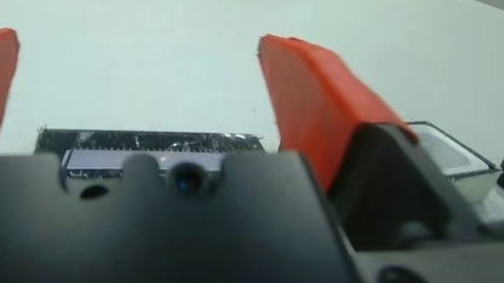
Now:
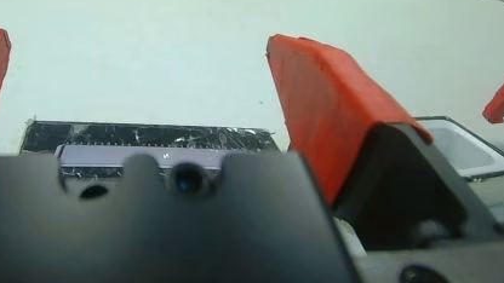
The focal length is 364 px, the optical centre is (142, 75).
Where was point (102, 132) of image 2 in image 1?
[105, 138]
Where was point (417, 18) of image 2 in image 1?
[410, 26]
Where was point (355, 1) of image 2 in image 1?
[350, 11]
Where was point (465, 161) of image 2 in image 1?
[446, 162]
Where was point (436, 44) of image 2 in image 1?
[428, 51]
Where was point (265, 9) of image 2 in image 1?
[262, 19]
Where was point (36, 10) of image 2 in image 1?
[42, 24]
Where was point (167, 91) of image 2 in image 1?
[166, 100]
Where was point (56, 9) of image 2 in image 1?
[61, 22]
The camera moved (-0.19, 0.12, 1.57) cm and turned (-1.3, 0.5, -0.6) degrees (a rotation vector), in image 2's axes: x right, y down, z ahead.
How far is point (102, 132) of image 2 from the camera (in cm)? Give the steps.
In image 1: (105, 138)
Lens distortion: small
Without the rotation = (105, 138) rotated by (1.3, -0.5, 0.6) degrees = (101, 129)
Disparity in y = 129 - 132 = -3 px, too small to triangulate
Depth by eye ≈ 15.3 cm
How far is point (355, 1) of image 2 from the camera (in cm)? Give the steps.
In image 1: (350, 11)
Lens distortion: small
Without the rotation = (350, 11) rotated by (1.3, -0.5, 0.6) degrees = (347, 5)
Disparity in x = 347 - 355 = -8 px, too small to triangulate
Depth by eye ≈ 50.0 cm
